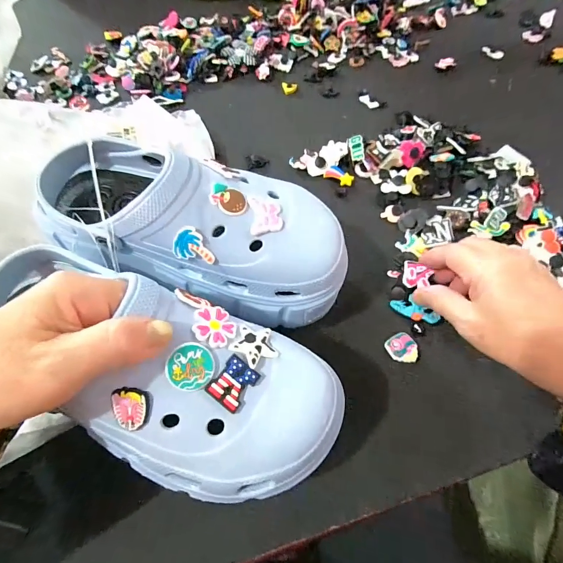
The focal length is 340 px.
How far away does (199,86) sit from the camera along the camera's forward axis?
0.488 meters

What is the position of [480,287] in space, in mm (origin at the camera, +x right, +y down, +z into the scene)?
(133, 5, 238)

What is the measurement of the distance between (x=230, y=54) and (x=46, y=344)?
49.4cm

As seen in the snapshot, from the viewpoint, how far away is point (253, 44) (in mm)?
513

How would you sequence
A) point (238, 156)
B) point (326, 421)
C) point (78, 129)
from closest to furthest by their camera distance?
point (326, 421) → point (78, 129) → point (238, 156)

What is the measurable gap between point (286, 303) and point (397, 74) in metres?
0.429

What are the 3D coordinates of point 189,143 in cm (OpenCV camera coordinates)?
(-10.3, -15.2, 38.1)

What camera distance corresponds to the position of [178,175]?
0.739 ft

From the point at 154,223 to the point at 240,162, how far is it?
21.0cm

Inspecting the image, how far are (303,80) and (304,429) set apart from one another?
476 millimetres

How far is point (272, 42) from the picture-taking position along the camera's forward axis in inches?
20.64

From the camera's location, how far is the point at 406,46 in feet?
1.748

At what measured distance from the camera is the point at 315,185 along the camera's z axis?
1.267 feet

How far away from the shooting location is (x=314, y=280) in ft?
0.779

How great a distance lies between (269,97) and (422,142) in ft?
0.698

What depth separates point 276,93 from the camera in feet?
1.579

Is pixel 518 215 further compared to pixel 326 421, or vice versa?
pixel 518 215

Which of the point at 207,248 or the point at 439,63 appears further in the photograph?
the point at 439,63

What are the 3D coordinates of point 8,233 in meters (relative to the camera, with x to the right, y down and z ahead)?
(-0.267, -0.047, 0.324)

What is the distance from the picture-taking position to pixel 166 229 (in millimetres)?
223

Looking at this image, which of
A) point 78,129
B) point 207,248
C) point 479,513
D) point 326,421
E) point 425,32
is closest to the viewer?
point 326,421

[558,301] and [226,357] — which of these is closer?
[226,357]

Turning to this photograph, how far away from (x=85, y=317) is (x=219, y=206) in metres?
0.110
